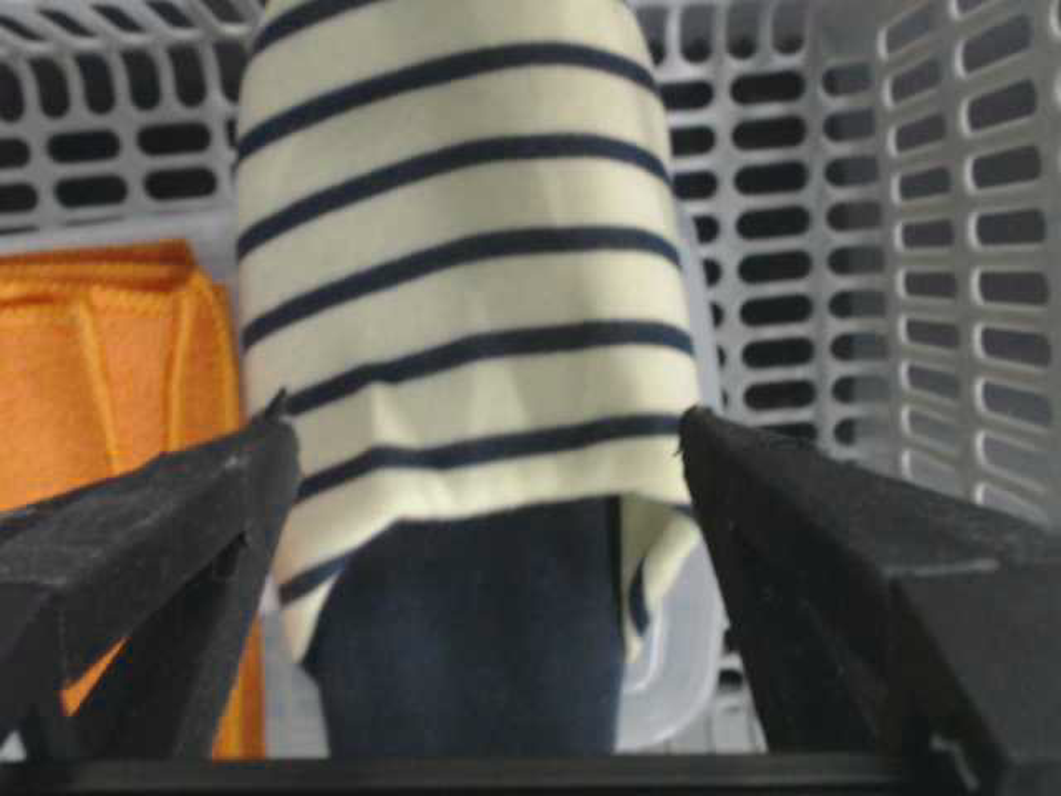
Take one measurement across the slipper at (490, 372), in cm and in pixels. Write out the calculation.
Real span ≈ 9.1 cm
Edges: (246, 393), (695, 356)
Span in pixels = √((695 - 246)² + (393 - 356)²) = 451 px
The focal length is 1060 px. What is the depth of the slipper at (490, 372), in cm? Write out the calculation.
Depth = focal length × real span / span in pixels = 1060 × 9.1 / 451 = 21.4 cm
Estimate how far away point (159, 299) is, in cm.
24.6
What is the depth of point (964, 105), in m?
0.269
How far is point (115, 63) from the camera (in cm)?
30.2
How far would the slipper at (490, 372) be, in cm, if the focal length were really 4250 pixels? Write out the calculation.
Depth = focal length × real span / span in pixels = 4250 × 9.1 / 451 = 85.8 cm
